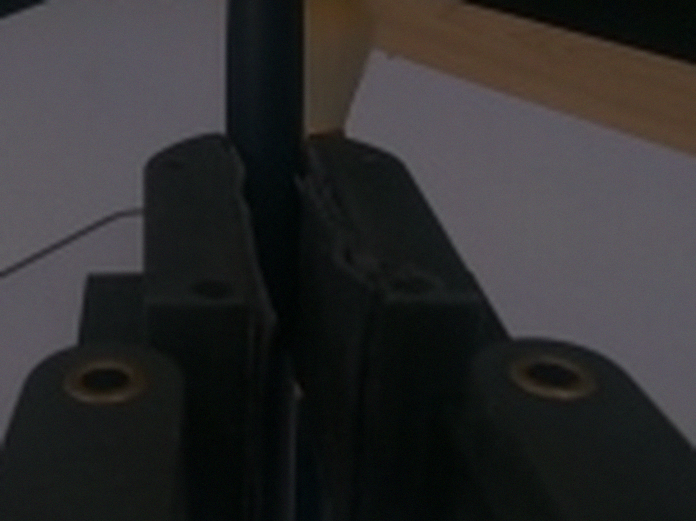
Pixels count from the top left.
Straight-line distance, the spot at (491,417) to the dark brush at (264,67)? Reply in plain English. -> Straight line: 1.9 in.
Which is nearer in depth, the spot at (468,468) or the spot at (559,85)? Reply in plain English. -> That would be the spot at (468,468).
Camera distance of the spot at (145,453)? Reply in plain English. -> Close to 2.5 in.
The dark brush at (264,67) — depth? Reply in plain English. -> Estimated at 4.1 in.
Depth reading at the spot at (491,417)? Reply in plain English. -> About 2.9 in.
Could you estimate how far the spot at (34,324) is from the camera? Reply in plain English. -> Its depth is about 6.2 in.
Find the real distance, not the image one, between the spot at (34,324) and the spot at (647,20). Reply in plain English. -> Roughly 58.8 in.
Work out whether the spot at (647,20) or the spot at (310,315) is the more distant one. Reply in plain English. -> I'd go with the spot at (647,20).
